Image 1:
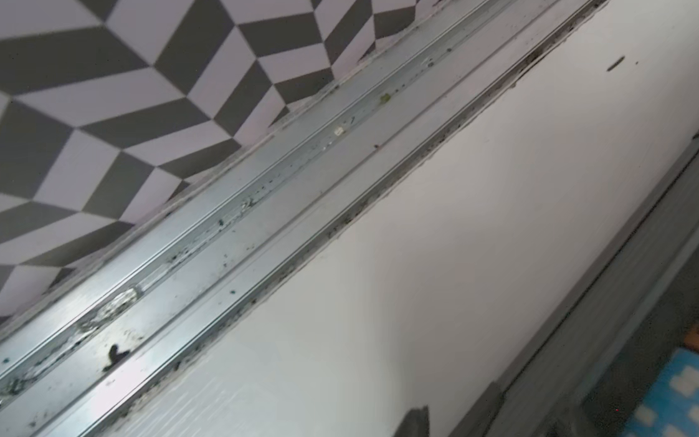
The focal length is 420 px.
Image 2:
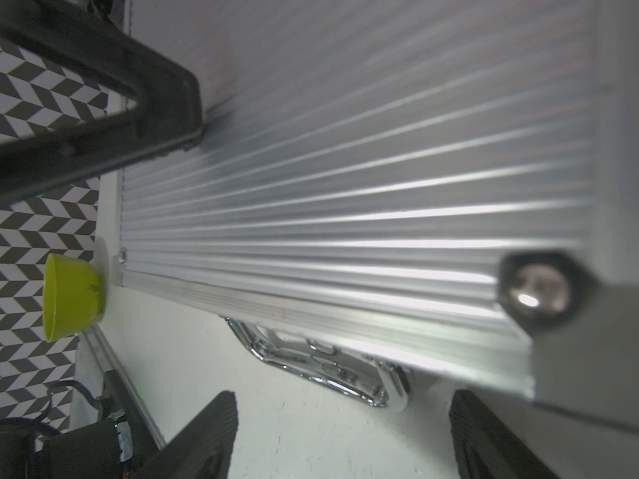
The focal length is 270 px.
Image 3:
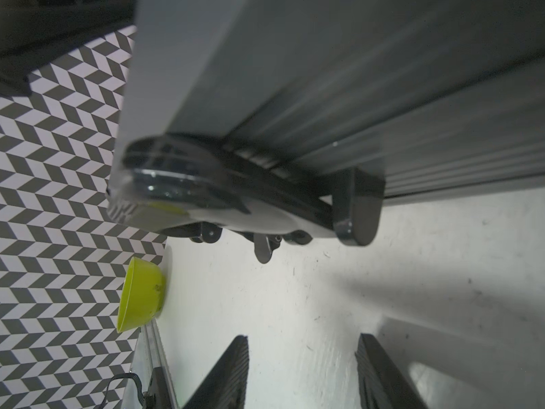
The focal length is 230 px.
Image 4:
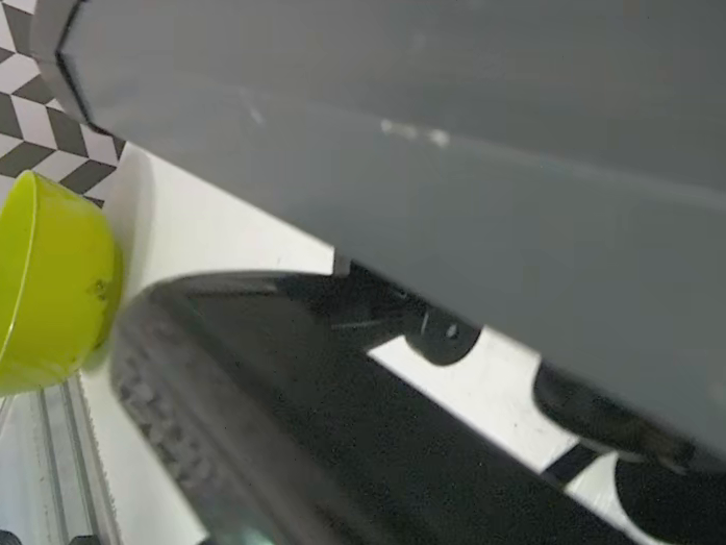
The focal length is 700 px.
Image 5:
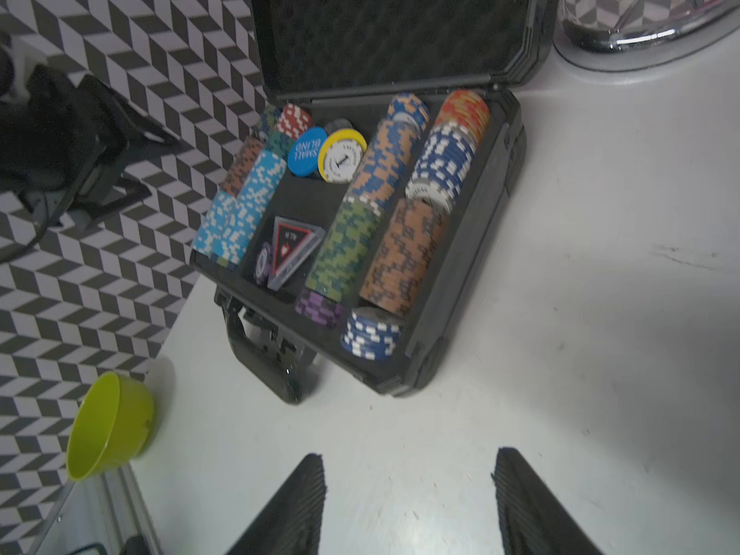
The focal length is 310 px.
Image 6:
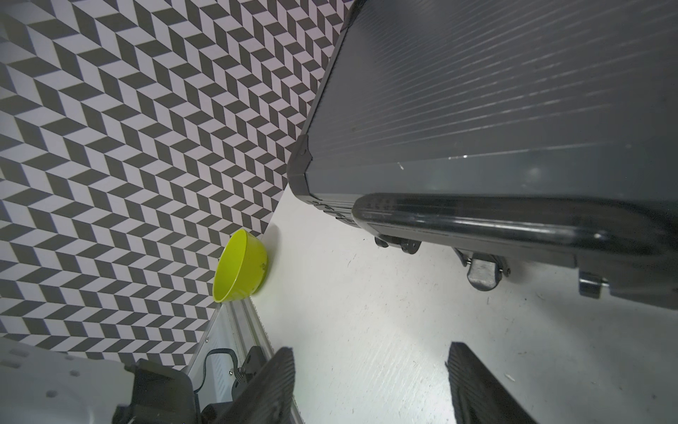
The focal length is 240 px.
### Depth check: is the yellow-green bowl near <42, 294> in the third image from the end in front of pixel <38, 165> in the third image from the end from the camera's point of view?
Yep.

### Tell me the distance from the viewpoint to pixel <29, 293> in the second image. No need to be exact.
The camera is 44 cm from pixel <29, 293> in the second image.

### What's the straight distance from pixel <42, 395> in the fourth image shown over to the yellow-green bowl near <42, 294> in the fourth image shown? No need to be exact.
Straight line: 13 cm.

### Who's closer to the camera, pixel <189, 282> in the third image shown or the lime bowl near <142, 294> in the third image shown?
Pixel <189, 282> in the third image shown is closer.

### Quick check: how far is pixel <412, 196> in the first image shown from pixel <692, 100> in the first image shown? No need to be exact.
Roughly 14 cm in a straight line.

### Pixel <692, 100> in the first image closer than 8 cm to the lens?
Nope.

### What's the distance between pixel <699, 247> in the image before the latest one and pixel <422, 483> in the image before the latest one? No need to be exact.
Roughly 21 cm.

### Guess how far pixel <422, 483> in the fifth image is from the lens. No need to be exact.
Roughly 21 cm from the viewpoint.

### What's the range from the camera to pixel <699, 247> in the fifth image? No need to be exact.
Its depth is about 17 cm.

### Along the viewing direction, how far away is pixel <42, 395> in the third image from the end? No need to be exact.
Estimated at 46 cm.

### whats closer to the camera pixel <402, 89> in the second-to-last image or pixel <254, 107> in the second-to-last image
Should be pixel <402, 89> in the second-to-last image.

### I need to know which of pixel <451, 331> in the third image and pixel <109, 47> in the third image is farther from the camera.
Pixel <109, 47> in the third image sits farther back.

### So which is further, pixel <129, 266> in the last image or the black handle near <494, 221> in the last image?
Pixel <129, 266> in the last image sits farther back.

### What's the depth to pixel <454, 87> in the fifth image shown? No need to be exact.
Pixel <454, 87> in the fifth image shown sits about 24 cm away.

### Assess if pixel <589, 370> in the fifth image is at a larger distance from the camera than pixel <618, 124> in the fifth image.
Nope.

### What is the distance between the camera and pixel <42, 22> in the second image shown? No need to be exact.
It's about 6 cm away.

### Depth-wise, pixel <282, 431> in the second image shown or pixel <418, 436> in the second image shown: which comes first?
Should be pixel <418, 436> in the second image shown.

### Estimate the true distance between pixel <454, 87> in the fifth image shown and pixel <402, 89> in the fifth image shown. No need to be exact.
About 5 cm apart.

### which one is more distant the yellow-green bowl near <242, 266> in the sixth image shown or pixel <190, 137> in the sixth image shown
I think pixel <190, 137> in the sixth image shown.

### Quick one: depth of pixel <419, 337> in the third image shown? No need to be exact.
Roughly 8 cm.

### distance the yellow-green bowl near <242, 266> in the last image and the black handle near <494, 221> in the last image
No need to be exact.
That's roughly 35 cm.

